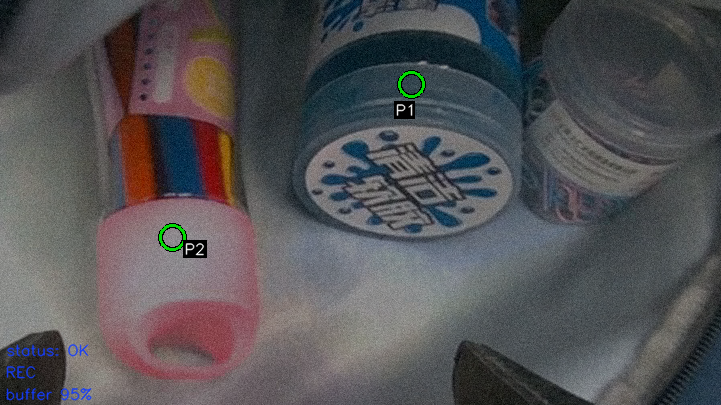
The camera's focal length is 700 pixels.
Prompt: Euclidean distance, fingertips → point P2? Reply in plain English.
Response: 3.7 cm in a straight line.

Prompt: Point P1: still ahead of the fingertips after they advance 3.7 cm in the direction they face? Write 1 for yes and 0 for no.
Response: 1

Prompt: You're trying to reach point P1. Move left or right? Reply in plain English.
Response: Right for point P1.

